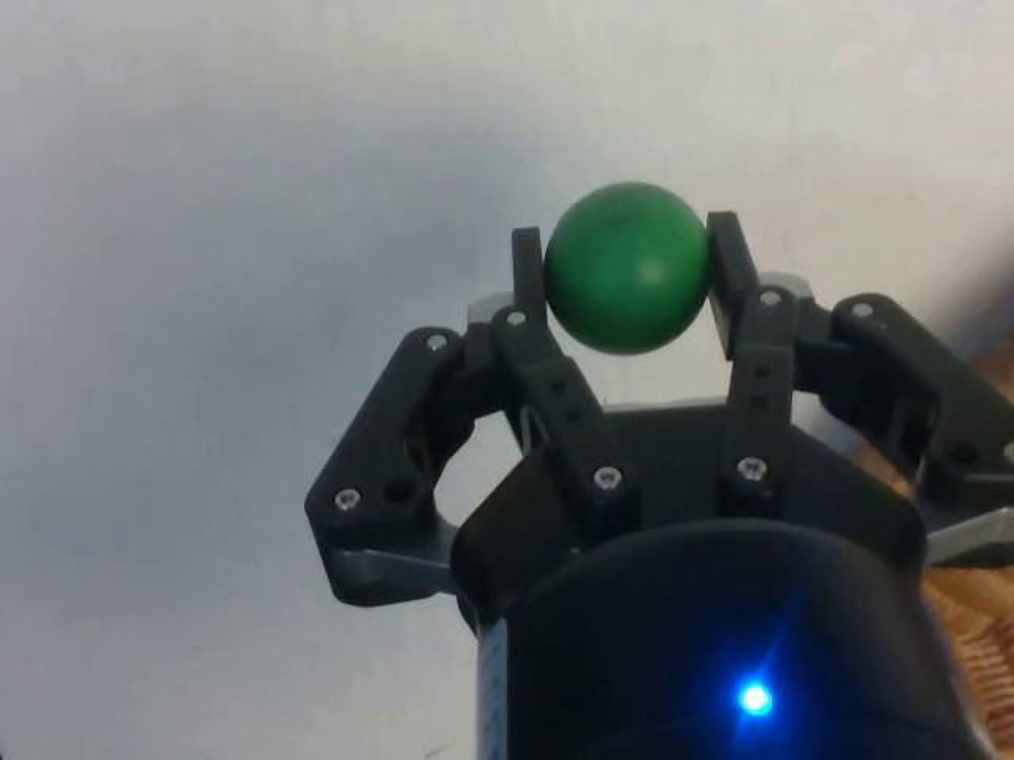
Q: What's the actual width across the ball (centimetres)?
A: 3.4 centimeters.
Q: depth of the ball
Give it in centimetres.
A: 19.8 centimeters.
